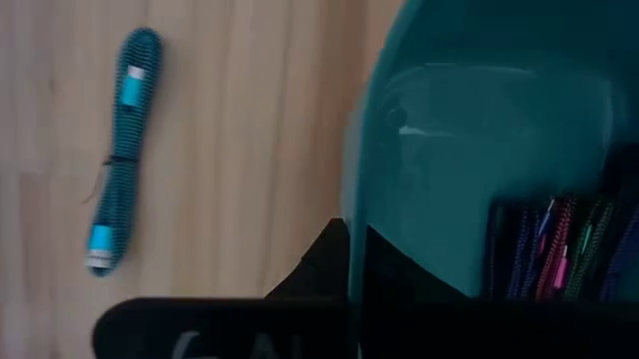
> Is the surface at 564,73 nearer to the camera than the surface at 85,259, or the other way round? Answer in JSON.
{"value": "surface at 564,73"}
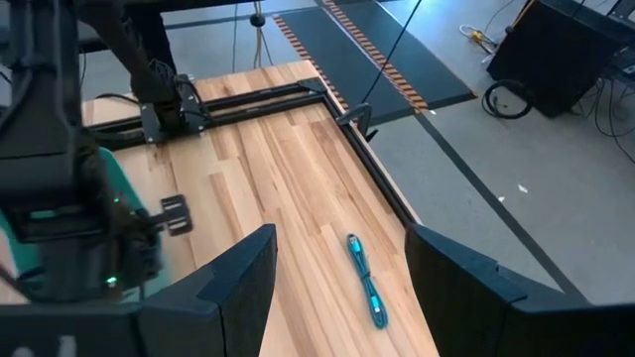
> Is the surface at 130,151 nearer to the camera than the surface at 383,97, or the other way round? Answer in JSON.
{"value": "surface at 130,151"}
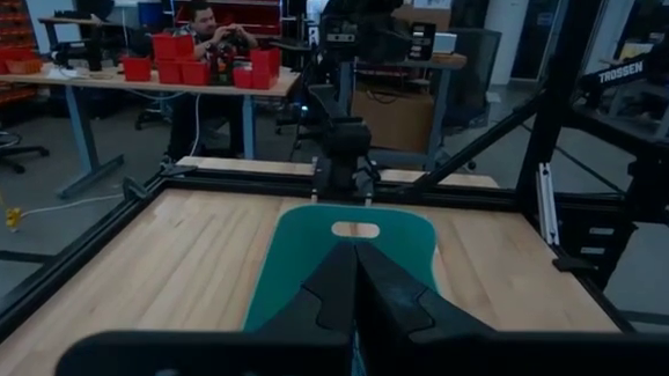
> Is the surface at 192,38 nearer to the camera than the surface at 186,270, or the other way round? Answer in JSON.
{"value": "surface at 186,270"}
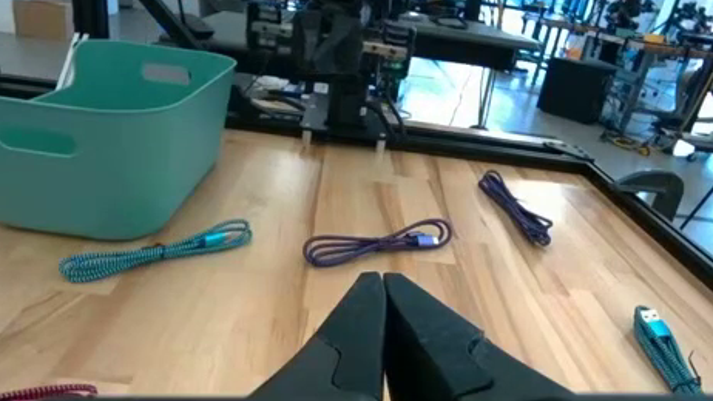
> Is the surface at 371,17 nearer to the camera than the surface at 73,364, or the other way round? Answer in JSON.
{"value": "surface at 73,364"}
